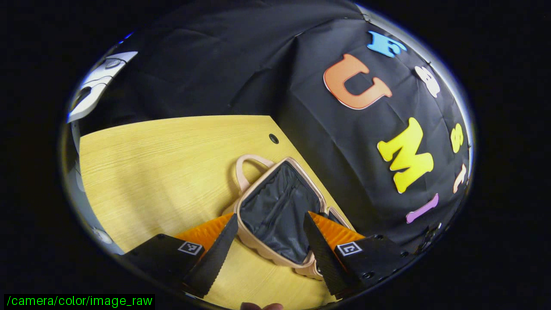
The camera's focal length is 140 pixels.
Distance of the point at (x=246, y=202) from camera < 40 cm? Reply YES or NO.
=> YES
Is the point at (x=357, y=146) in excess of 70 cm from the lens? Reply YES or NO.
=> NO
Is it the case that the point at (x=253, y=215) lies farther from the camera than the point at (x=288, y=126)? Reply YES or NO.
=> NO
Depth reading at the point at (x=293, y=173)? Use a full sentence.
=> The camera sees the point at (x=293, y=173) at a depth of 37.9 cm.
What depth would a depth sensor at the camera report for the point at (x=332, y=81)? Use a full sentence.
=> The distance between the lens and the point at (x=332, y=81) is 46.2 cm.
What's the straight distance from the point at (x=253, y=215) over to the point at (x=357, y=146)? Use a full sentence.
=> The straight-line distance between the point at (x=253, y=215) and the point at (x=357, y=146) is 52.7 cm.
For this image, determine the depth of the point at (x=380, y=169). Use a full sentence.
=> The point at (x=380, y=169) has a depth from the camera of 49.2 cm.
